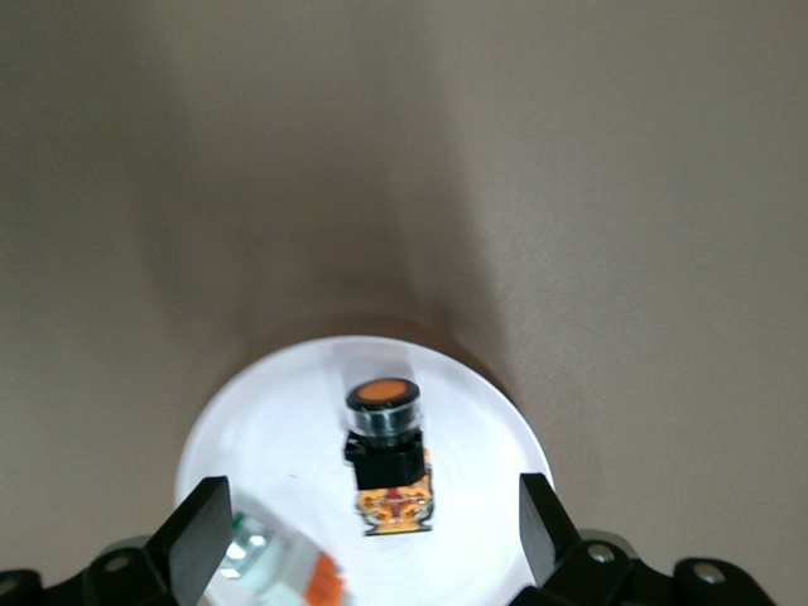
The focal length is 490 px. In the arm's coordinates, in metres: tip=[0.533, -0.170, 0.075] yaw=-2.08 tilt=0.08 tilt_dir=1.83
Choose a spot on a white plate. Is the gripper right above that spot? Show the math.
White plate: pixel (270, 432)
Spot straight below the gripper: (386, 427)
Gap right in the image ≈ -0.062 m
Gap up in the image ≈ -0.018 m
Image right, in the arm's axes = (cos(yaw), sin(yaw)) = (cos(-2.08), sin(-2.08)) = (-0.487, -0.873)
Image up, in the arm's axes = (-sin(yaw), cos(yaw)) = (0.873, -0.487)
Move = gap right · image right + gap up · image up = -0.062 · (-0.487, -0.873) + (-0.018) · (0.873, -0.487) = (0.014, 0.063) m
New position = tip + move = (0.533, -0.170) + (0.014, 0.063) = (0.547, -0.107) m
Distance to move = √(0.014² + 0.063²) = 0.065 m
Lined up (within 0.02 m)? 0.065 ≥ 0.02, so no
